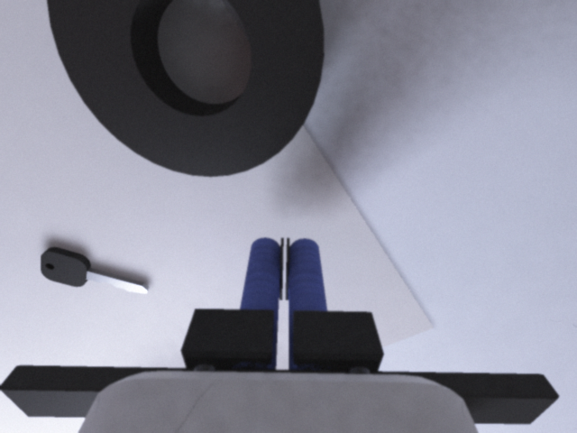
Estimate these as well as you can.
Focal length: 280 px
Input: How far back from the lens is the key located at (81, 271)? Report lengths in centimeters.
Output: ~13.8 centimetres
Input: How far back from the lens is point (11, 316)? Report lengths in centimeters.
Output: ~16.0 centimetres
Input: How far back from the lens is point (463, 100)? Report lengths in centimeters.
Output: ~10.2 centimetres
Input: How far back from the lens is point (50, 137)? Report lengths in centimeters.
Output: ~10.7 centimetres
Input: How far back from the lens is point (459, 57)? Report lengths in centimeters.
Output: ~9.5 centimetres
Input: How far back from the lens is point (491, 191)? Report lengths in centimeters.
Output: ~12.2 centimetres
